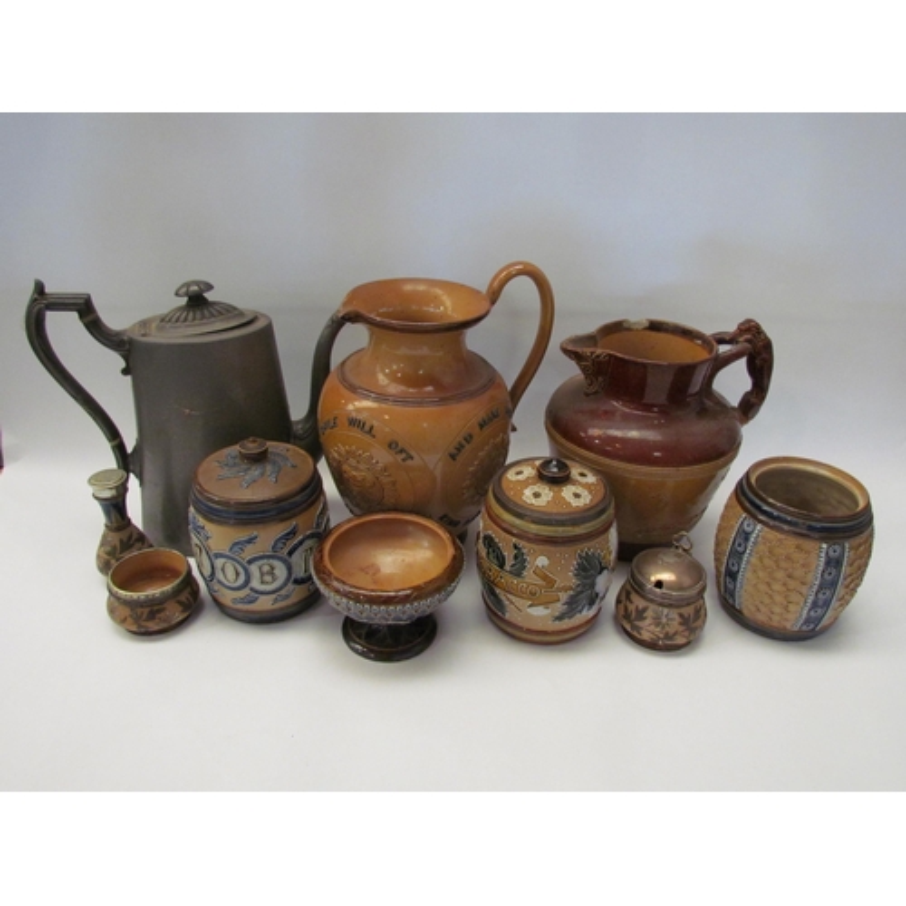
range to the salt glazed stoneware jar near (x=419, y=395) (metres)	0.796
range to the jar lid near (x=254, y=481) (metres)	0.757
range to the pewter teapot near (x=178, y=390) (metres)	0.810
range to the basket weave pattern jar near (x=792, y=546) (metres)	0.737
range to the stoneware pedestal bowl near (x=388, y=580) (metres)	0.771
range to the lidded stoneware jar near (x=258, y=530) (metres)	0.750
